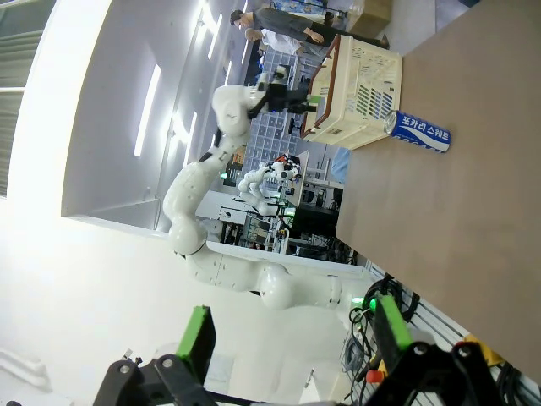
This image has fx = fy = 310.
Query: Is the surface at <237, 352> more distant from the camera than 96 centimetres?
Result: Yes.
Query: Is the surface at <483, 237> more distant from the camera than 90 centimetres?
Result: No.
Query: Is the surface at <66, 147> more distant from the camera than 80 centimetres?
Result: Yes.
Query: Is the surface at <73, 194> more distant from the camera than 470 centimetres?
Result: No.
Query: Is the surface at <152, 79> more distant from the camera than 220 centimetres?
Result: Yes.
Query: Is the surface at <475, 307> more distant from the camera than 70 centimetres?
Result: No.
